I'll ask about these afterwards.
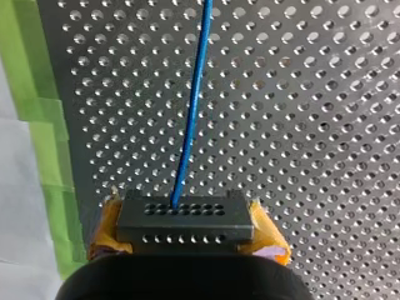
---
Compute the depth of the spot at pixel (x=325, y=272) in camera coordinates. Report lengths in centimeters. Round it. 45 centimetres.
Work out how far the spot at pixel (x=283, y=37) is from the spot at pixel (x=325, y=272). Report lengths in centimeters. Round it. 28 centimetres.
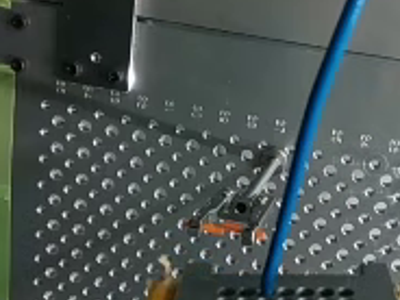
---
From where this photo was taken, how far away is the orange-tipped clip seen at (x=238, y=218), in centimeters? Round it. 34 centimetres.
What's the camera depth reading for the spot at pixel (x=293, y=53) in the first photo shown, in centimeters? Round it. 32 centimetres.
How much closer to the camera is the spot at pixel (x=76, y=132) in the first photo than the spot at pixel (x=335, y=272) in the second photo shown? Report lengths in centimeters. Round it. 8 centimetres.
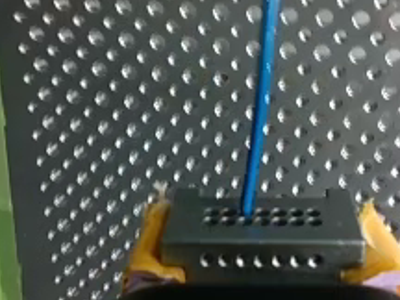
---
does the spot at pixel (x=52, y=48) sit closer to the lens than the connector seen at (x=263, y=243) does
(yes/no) No.
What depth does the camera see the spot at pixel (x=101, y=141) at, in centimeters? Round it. 38 centimetres.
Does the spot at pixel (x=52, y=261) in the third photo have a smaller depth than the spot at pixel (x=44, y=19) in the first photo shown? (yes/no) No.
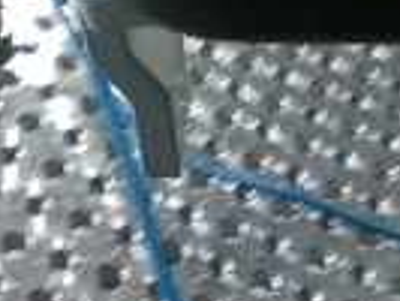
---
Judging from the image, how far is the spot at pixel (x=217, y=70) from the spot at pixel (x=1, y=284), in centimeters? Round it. 11 centimetres.
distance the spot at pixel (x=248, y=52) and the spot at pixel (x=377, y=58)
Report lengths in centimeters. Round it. 5 centimetres.
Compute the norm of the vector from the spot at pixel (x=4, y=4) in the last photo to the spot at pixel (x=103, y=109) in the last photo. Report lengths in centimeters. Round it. 6 centimetres.
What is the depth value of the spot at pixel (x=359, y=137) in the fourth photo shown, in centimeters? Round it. 31 centimetres.
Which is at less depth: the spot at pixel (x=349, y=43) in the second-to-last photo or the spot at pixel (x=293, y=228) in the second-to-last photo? The spot at pixel (x=293, y=228) in the second-to-last photo.
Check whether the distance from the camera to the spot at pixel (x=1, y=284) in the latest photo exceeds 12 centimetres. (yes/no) Yes.
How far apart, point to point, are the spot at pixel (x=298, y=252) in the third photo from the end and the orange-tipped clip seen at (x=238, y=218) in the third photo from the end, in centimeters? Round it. 15 centimetres.
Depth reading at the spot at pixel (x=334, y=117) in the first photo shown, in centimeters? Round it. 35 centimetres.
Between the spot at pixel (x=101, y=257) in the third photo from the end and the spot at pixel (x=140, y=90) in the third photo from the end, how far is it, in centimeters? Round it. 13 centimetres.
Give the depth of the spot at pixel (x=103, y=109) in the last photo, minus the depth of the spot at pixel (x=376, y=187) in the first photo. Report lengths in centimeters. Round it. -8 centimetres.
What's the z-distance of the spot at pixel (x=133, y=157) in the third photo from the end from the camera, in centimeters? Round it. 49 centimetres.
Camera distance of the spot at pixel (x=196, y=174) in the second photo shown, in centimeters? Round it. 48 centimetres.
